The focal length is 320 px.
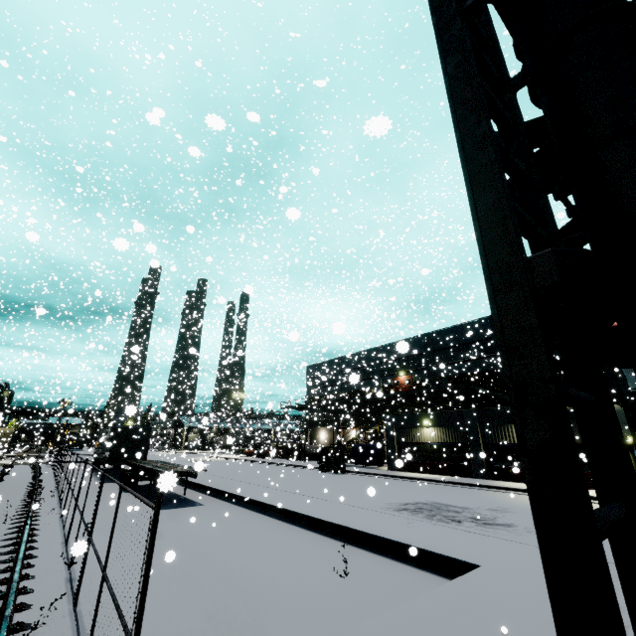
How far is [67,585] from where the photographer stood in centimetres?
616

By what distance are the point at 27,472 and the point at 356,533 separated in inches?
1173

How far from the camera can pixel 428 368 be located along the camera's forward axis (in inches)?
1484

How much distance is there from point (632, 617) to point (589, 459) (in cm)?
61

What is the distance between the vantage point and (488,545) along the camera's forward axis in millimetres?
8477

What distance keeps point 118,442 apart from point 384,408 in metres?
29.6

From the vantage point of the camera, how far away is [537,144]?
235 centimetres

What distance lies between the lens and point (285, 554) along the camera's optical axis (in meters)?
9.10

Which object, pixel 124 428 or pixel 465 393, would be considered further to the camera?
pixel 465 393

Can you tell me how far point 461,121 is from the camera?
1.69 metres

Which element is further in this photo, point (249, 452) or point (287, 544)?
point (249, 452)

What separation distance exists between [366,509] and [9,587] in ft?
34.9

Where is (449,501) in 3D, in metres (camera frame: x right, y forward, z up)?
(6.64, 16.05, -9.25)

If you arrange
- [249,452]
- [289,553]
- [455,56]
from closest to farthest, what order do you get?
1. [455,56]
2. [289,553]
3. [249,452]

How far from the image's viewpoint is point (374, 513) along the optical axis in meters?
12.1

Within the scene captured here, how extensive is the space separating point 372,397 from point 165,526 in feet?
99.5

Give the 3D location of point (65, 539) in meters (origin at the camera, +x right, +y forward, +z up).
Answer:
(-7.11, 8.94, -6.21)

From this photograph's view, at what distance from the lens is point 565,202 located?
1677mm

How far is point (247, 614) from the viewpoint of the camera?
230 inches

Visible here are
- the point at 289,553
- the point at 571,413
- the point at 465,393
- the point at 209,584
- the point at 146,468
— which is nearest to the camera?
the point at 209,584

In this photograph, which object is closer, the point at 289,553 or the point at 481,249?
the point at 481,249

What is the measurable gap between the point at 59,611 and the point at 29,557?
334 centimetres

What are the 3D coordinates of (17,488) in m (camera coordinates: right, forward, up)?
(-16.72, 17.69, -9.48)
